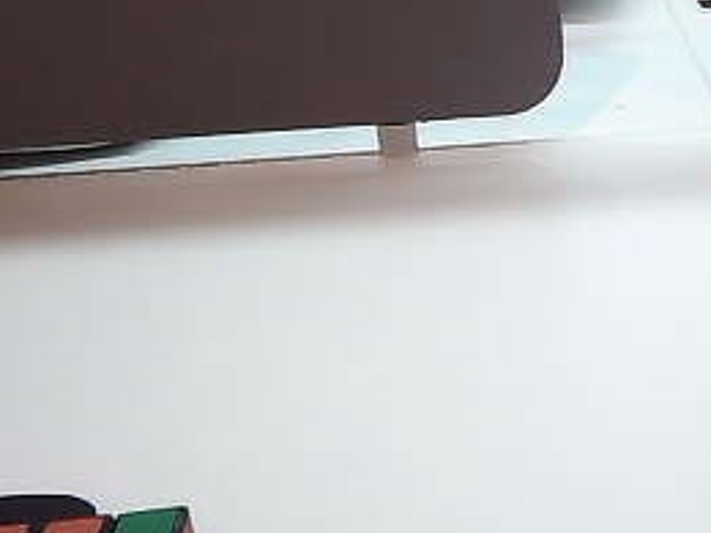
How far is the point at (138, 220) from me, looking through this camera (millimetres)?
696

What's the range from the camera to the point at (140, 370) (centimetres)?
53.8

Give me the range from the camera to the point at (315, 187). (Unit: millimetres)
710

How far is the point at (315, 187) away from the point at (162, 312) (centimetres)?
15.4

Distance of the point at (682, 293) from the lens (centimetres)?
53.7

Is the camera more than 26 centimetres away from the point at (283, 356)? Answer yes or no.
yes

